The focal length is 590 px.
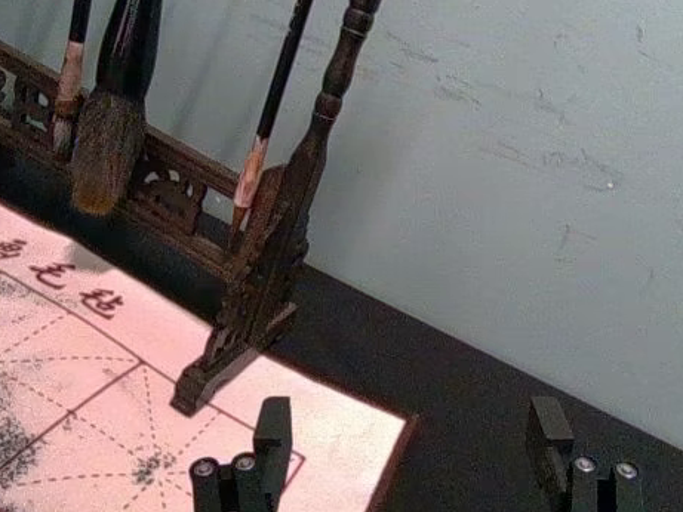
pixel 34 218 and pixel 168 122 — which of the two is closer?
pixel 34 218

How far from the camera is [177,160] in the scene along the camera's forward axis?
31.1 centimetres

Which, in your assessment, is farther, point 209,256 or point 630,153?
point 630,153

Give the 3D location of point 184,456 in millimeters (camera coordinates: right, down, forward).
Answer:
(-72, 93, 280)

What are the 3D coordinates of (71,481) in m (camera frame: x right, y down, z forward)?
(-0.111, 0.093, 0.252)

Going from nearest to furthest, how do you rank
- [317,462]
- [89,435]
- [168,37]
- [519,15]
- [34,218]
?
[89,435]
[317,462]
[519,15]
[34,218]
[168,37]

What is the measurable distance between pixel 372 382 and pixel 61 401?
169mm

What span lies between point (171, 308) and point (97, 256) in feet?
0.208

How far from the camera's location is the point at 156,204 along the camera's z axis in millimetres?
331

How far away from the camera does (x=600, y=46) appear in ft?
1.098

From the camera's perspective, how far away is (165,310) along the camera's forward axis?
14.09 inches

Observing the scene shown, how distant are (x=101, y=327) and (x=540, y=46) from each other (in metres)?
0.305

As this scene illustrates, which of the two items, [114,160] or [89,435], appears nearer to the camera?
[89,435]

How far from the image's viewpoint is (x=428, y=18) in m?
0.365

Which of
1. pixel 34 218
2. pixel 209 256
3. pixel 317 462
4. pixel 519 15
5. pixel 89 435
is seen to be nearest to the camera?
pixel 89 435

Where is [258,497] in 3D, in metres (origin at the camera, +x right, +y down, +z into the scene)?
(-0.018, 0.054, 0.133)

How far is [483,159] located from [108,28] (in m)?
0.236

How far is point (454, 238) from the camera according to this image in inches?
16.24

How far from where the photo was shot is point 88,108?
0.293 metres

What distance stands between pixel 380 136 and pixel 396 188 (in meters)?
0.039

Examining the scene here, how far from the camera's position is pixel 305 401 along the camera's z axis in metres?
0.331

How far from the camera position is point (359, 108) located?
403 mm

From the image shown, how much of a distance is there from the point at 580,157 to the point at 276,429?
0.292m
